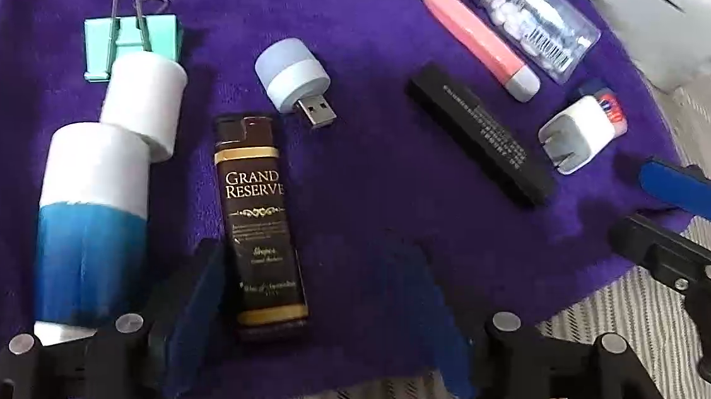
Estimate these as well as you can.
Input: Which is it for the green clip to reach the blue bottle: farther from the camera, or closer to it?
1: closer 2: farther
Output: 1
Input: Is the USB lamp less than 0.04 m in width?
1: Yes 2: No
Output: 1
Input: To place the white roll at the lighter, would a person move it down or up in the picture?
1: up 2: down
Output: 2
